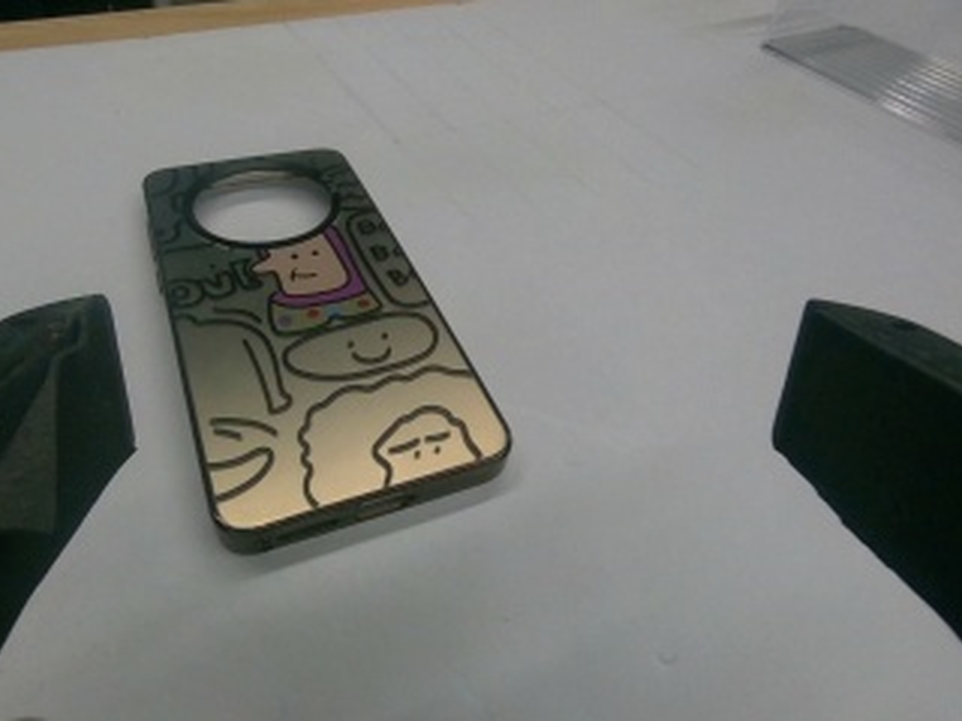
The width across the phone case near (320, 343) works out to 0.078 meters.
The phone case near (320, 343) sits 0.193 meters from the camera.
